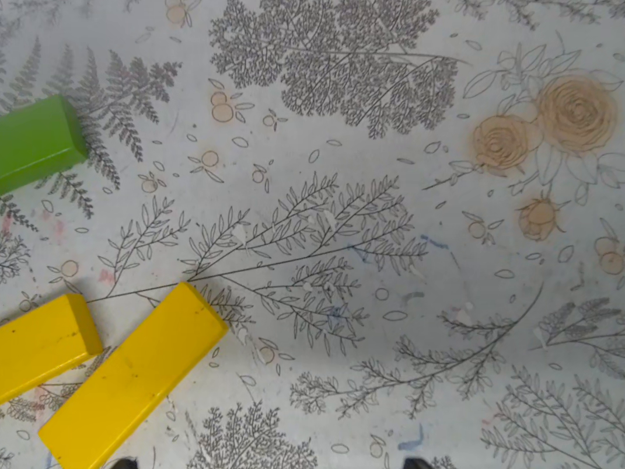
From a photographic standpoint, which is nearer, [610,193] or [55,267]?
[55,267]

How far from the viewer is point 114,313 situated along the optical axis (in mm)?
186

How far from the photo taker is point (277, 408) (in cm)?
18.2

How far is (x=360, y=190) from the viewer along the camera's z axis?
0.204 m

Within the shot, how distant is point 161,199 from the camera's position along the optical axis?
19.8 cm

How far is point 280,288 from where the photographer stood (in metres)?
0.192

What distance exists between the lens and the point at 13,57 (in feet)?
0.680

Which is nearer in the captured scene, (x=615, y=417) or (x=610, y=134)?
(x=615, y=417)

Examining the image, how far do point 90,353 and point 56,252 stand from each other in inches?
2.17

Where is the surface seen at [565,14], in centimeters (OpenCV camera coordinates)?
(13.1, -10.7, 22.9)

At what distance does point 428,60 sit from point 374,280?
0.113 metres

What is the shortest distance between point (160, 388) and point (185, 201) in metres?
0.086

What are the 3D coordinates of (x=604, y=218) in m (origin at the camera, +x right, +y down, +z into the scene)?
(0.141, -0.007, 0.210)

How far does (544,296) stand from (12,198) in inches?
10.78

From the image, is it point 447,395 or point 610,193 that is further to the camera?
point 610,193

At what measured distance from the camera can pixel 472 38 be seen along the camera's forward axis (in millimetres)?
224

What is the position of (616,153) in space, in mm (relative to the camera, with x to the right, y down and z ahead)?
(150, -37, 216)

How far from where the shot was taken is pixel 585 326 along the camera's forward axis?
19.9cm

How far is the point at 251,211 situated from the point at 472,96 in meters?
0.127

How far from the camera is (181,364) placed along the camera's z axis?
169 millimetres

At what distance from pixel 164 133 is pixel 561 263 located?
208 millimetres
